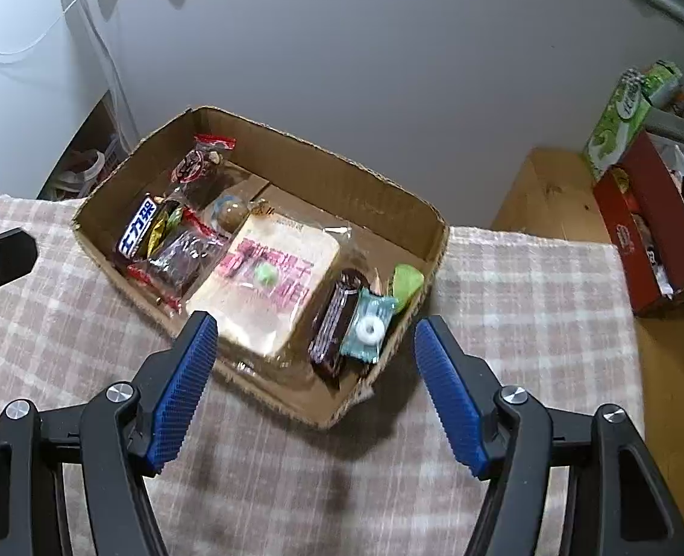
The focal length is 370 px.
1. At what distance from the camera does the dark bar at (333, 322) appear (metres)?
about 0.241 metres
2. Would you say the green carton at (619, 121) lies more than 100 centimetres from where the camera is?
no
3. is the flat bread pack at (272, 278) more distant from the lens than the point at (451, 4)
no
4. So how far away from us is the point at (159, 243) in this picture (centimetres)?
about 27.1 centimetres
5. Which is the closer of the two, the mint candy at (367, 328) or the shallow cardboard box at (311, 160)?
the mint candy
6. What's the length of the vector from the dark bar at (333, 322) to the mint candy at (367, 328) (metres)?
about 0.023 metres
